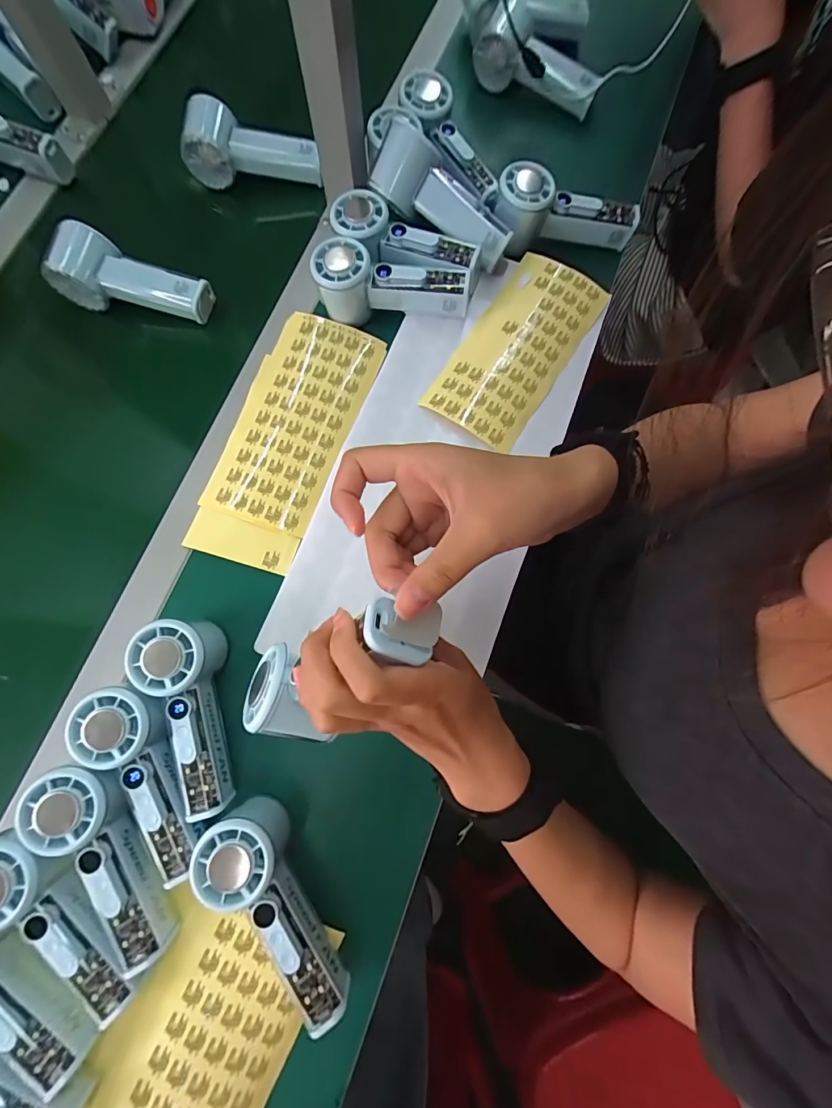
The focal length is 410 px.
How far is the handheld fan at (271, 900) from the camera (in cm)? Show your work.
Opposite edges: (230, 811), (316, 1039)
Real span ≈ 18.2 cm
Span in pixels = √((316 - 230)² + (1039 - 811)²) = 244 px
Distance from the camera = focal length × real span / span in pixels = 410 × 18.2 / 244 = 30.6 cm
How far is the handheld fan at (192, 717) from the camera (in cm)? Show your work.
Opposite edges: (177, 619), (187, 821)
Real span ≈ 16.3 cm
Span in pixels = √((187 - 177)² + (821 - 619)²) = 202 px
Distance from the camera = focal length × real span / span in pixels = 410 × 16.3 / 202 = 33.1 cm
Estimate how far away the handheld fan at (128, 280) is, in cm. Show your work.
Opposite edges: (47, 248), (208, 322)
Real span ≈ 18.1 cm
Span in pixels = √((208 - 47)² + (322 - 248)²) = 177 px
Distance from the camera = focal length × real span / span in pixels = 410 × 18.1 / 177 = 41.9 cm
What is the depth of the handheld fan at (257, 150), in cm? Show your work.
Opposite edges: (183, 124), (321, 185)
Real span ≈ 16.9 cm
Span in pixels = √((321 - 183)² + (185 - 124)²) = 151 px
Distance from the camera = focal length × real span / span in pixels = 410 × 16.9 / 151 = 45.9 cm
